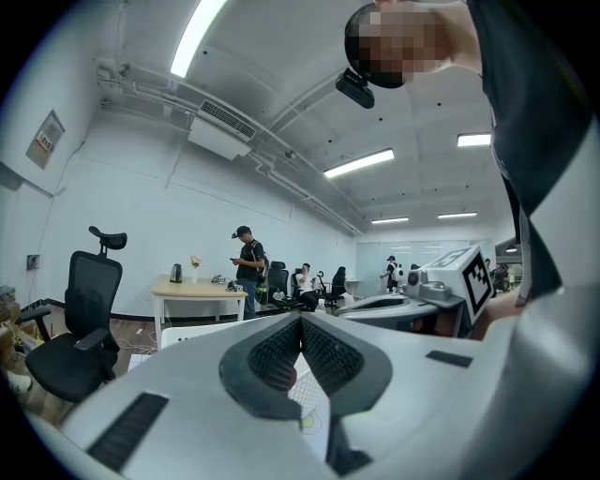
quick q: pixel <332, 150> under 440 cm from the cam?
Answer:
yes
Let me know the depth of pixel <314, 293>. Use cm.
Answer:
That's 289.0 cm.
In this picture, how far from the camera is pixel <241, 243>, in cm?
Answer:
257.2 cm.
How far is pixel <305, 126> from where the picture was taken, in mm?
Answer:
The depth is 2245 mm.
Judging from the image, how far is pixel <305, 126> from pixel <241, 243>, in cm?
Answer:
It's about 254.0 cm.
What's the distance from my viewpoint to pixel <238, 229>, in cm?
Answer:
Pixel <238, 229> sits about 193.1 cm away.
